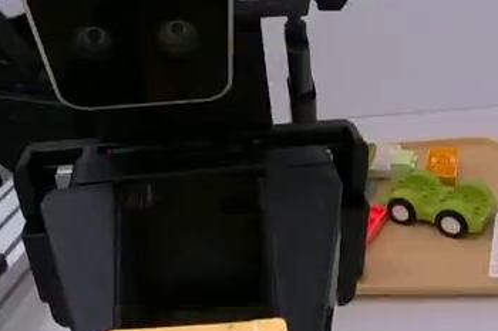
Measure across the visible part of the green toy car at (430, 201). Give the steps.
Actual size ≈ 9.3 cm
Edges: (389, 193), (493, 215)
Apparent size = √((493 - 389)² + (215 - 193)²) = 106 px
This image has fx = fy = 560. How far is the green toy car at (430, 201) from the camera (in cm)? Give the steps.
Depth = focal length × actual size / apparent size = 560 × 9.3 / 106 = 49.1 cm
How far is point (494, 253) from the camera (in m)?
0.468
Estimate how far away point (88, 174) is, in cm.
14.7
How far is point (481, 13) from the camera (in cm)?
69.1
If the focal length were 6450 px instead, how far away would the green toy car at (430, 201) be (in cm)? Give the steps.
Depth = focal length × actual size / apparent size = 6450 × 9.3 / 106 = 565.9 cm
